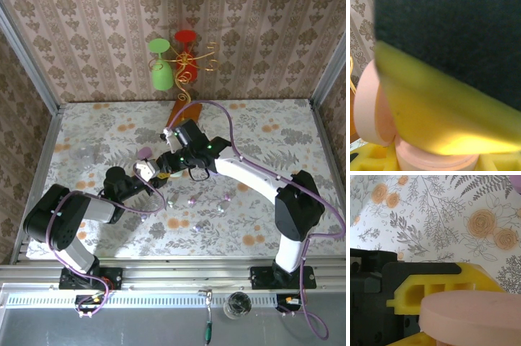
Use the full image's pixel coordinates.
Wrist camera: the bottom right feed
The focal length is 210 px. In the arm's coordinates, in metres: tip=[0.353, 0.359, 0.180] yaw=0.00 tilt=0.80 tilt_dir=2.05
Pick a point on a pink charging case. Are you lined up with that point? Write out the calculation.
Pink charging case: at (504, 325)
Spot straight below the gripper: (462, 339)
Offset right in the picture ≈ 0.028 m
Offset up in the picture ≈ 0.008 m
Picture right, in the arm's axes = (cos(yaw), sin(yaw)) = (cos(0.00), sin(0.00)) = (1.000, 0.000)
Picture up, in the arm's axes = (-sin(yaw), cos(yaw)) = (0.000, 1.000)
Move = offset right · picture right + offset up · picture up = 0.028 · (1.000, 0.000) + 0.008 · (0.000, 1.000) = (0.028, 0.008) m
Target = tip + move = (0.353, 0.359) + (0.028, 0.008) = (0.381, 0.367) m
Distance to move = √(0.028² + 0.008²) = 0.029 m
Lined up (within 0.02 m)? 0.029 ≥ 0.02, so no
